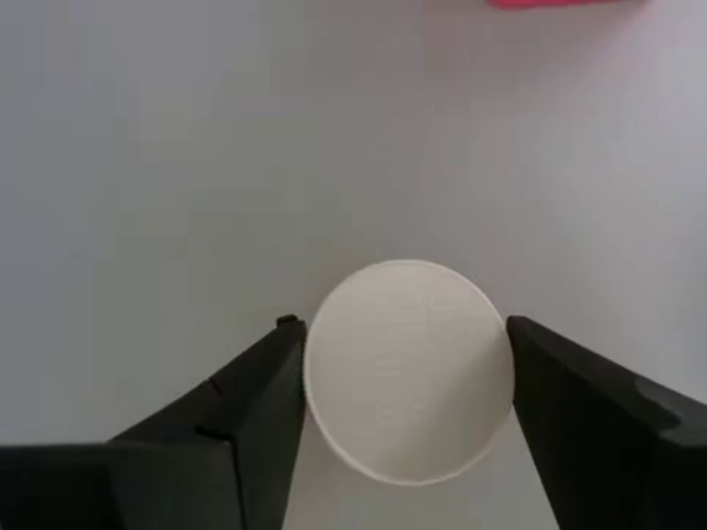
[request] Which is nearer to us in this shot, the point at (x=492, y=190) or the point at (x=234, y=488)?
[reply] That's the point at (x=234, y=488).
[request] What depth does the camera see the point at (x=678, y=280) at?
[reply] 19.7 cm.
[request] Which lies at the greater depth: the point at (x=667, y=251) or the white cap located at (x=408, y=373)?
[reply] The more distant is the point at (x=667, y=251).
